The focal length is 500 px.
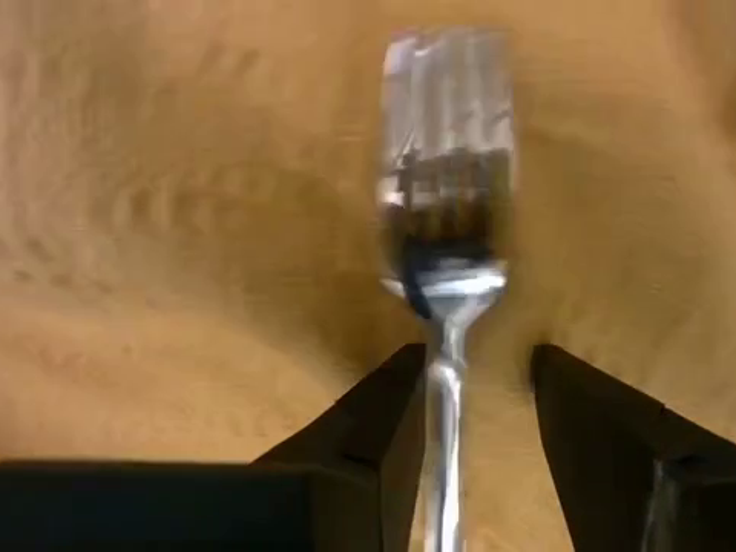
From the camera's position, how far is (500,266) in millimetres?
94

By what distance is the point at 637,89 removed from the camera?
8.7 cm

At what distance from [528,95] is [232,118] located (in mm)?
53

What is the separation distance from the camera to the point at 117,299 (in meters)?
0.099

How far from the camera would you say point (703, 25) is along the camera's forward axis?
0.087m

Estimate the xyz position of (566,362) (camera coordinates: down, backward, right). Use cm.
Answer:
(1.6, -8.9, 3.7)

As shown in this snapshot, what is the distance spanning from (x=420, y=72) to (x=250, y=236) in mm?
43

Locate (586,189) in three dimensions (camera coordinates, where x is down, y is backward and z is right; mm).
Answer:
(-17, -92, 42)

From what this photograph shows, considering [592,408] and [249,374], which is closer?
[592,408]

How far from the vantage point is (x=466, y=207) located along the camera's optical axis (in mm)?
91

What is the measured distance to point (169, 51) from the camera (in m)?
0.087

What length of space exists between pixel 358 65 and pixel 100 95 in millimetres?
44

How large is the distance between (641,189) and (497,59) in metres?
0.037

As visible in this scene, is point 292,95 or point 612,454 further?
point 292,95

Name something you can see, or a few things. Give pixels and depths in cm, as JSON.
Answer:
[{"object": "fork", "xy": [443, 200], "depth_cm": 9.1}]

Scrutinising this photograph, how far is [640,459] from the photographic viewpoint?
0.188 ft

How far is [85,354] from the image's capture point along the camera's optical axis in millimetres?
102

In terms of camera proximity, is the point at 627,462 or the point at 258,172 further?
the point at 258,172
